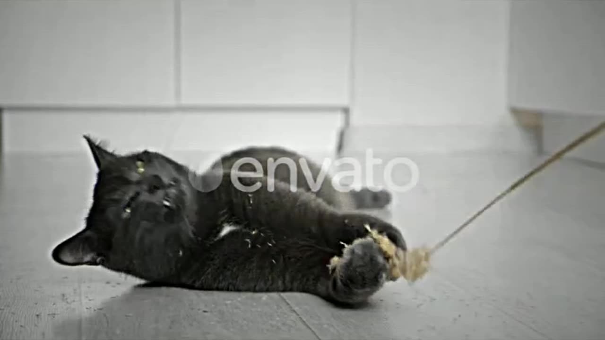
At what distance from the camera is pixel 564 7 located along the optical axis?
4.18ft

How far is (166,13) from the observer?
2.50 metres

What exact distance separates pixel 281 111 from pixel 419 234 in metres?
1.47

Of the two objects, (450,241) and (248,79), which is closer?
(450,241)

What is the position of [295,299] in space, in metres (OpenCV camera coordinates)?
(-0.01, 0.15, 0.98)

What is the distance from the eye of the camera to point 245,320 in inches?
35.5

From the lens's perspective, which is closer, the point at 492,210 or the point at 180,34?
the point at 492,210

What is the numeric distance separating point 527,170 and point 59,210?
1176 mm

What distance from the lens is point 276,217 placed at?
104cm

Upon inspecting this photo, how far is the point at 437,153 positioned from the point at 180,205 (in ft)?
5.91

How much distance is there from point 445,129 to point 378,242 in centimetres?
169

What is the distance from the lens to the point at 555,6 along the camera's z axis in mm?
1256

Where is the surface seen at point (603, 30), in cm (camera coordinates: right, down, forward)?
(51, -24, 142)

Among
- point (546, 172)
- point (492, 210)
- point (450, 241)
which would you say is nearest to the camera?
point (450, 241)

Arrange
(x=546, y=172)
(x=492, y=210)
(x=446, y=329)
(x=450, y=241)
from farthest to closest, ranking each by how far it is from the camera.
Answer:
(x=546, y=172)
(x=492, y=210)
(x=450, y=241)
(x=446, y=329)

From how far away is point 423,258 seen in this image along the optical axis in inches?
38.9

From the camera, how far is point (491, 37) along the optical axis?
1.50 meters

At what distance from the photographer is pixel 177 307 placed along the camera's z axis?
0.96 metres

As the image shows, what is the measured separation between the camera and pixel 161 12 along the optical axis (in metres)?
2.46

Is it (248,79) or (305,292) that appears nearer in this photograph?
(305,292)

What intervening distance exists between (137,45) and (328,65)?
62 cm

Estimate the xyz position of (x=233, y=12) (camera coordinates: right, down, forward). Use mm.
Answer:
(-201, -458, 2404)

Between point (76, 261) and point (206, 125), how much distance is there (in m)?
1.84
